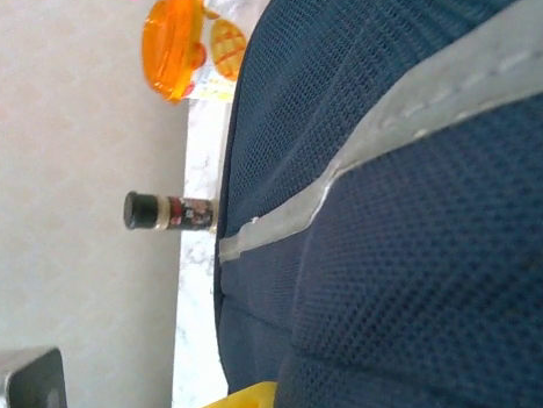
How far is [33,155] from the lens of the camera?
2.004 feet

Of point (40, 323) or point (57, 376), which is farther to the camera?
point (40, 323)

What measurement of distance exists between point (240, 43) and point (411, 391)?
1.368ft

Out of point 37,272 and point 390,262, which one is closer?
point 390,262

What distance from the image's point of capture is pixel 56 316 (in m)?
0.613

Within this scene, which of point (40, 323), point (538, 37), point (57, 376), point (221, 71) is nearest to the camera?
point (538, 37)

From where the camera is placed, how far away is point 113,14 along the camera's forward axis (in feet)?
2.228

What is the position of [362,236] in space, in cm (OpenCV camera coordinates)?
(1.4, 0.5, 7.0)

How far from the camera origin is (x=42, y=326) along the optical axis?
0.603 meters

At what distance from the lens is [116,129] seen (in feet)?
2.201

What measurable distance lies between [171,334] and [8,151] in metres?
0.332

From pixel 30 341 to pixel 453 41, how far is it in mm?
659

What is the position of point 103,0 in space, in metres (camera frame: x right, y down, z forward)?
(-0.233, -0.283, 0.672)

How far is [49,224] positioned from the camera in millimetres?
616

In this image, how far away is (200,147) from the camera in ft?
2.015

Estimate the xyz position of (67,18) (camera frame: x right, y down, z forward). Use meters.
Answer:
(-0.271, -0.247, 0.645)

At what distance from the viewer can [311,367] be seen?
72 mm

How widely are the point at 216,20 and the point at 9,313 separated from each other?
0.443m

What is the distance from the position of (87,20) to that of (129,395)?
0.531 meters

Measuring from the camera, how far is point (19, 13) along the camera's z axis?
0.614 meters

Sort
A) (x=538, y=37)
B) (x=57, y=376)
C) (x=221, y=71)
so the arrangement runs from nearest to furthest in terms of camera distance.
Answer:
(x=538, y=37) → (x=57, y=376) → (x=221, y=71)

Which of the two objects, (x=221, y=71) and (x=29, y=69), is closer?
(x=221, y=71)

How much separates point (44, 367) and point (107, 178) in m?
0.516
